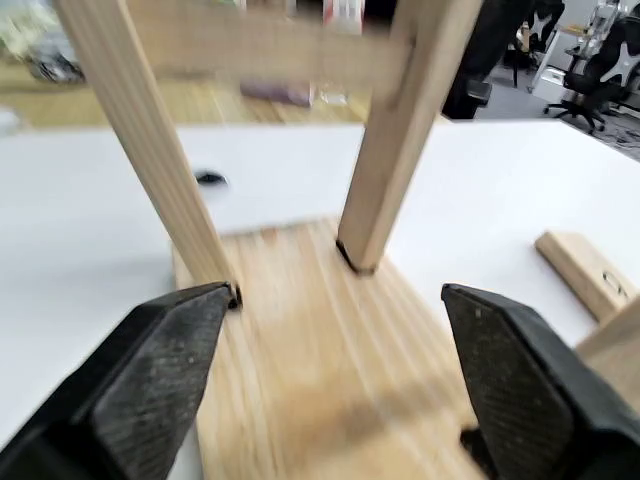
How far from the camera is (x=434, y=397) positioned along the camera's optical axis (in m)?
0.151

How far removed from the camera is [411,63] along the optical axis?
0.488 feet

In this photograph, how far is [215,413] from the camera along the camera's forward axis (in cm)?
13.2

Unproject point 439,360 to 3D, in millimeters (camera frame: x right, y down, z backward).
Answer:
(60, 53, -165)

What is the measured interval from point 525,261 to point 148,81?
0.304 meters

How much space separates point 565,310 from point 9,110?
0.641 meters

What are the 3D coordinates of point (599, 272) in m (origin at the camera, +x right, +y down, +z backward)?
(0.225, 0.008, -0.251)

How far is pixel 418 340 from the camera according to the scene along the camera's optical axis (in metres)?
0.171

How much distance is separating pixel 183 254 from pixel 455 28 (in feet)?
0.532

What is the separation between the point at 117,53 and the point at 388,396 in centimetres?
17.0

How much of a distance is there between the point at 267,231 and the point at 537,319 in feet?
0.593

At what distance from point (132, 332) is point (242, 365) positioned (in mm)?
96

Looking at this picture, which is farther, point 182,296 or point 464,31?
point 464,31

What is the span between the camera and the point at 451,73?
149mm

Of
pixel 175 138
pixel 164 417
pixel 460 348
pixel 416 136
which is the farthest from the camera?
pixel 416 136

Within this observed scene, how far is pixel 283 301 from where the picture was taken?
17.9 cm

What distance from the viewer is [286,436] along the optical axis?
0.424 feet

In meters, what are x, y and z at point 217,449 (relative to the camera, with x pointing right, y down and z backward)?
(-0.045, 0.076, -0.123)

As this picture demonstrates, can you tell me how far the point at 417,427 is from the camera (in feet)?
0.458

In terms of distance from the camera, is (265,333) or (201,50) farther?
(265,333)

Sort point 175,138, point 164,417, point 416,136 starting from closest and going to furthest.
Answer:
point 164,417 < point 175,138 < point 416,136

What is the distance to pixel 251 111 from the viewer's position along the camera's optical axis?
0.466 m

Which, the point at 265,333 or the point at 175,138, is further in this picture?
the point at 265,333
